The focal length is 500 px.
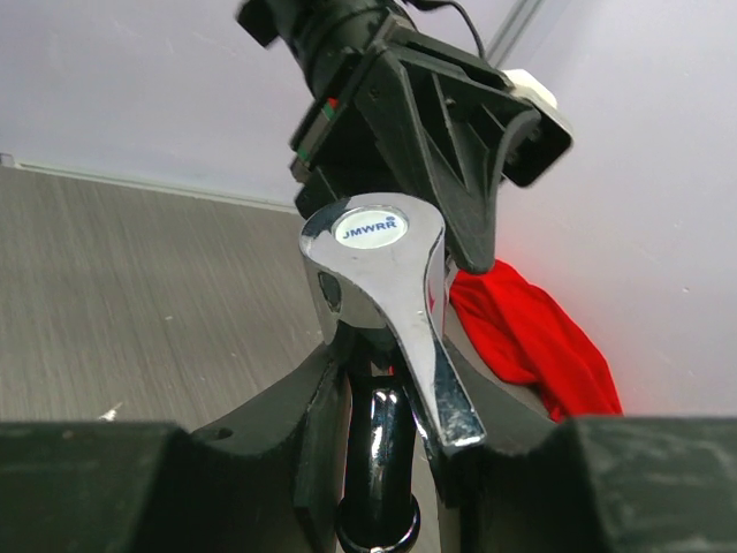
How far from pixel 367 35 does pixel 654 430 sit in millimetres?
213

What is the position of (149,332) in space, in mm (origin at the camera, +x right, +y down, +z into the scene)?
(-196, 50, 456)

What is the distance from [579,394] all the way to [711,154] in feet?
1.170

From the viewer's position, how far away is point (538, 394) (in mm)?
697

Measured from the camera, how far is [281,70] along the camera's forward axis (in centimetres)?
69.2

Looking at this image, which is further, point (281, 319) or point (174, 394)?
point (281, 319)

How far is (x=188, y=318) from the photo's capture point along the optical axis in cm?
49.0

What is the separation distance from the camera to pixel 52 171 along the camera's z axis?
1.931 feet

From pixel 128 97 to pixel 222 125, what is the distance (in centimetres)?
12.3

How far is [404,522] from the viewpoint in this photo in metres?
0.106

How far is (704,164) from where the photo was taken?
0.624 m

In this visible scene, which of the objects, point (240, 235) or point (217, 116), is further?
point (217, 116)

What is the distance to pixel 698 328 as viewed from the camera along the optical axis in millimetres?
618

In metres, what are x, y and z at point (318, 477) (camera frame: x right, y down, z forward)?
(-0.008, 0.034, 0.084)

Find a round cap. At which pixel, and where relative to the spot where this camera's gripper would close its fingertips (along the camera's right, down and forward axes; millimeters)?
[373, 230], offset (-4, -29, -46)

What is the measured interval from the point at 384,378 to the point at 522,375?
62.7 cm

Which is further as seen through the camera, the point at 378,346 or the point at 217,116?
the point at 217,116

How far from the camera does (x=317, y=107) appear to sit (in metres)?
0.195
